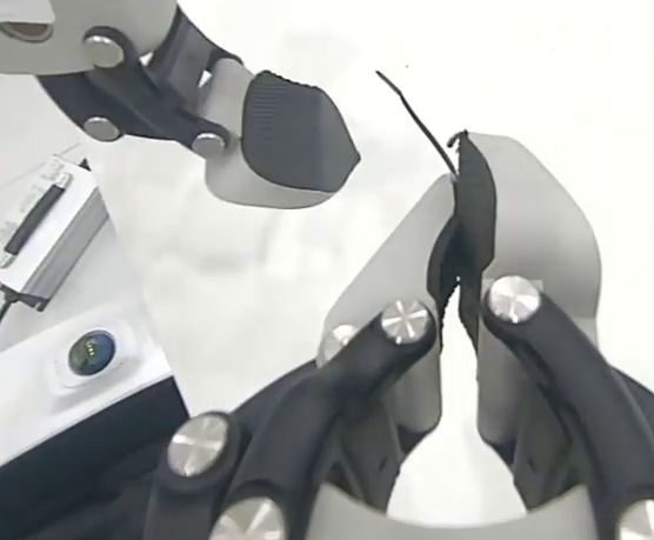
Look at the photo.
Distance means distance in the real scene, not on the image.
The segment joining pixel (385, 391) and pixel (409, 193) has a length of 21 centimetres.
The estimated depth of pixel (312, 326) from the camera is 29 centimetres.
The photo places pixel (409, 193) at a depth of 29 centimetres.
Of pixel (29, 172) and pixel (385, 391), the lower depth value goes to pixel (385, 391).
